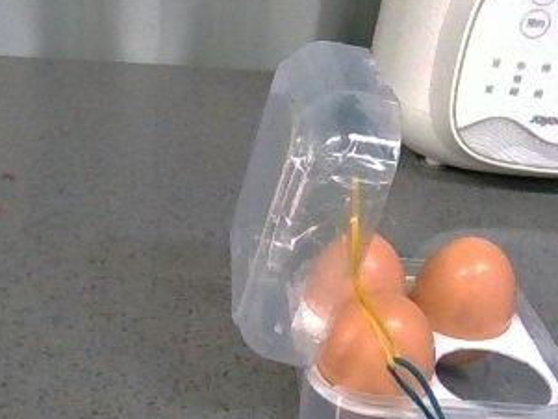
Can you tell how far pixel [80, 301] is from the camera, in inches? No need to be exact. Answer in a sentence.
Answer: From the viewpoint of this photo, pixel [80, 301] is 14 inches away.
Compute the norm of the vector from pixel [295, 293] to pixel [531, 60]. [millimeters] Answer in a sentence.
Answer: Pixel [295, 293] and pixel [531, 60] are 315 millimeters apart.
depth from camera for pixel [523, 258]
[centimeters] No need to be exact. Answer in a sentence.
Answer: The distance between the lens and pixel [523, 258] is 46 centimeters.
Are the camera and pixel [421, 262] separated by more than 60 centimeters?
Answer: No
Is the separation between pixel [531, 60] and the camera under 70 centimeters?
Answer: Yes
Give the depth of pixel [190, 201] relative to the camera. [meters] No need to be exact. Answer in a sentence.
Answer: The estimated depth of pixel [190, 201] from the camera is 0.47 meters.
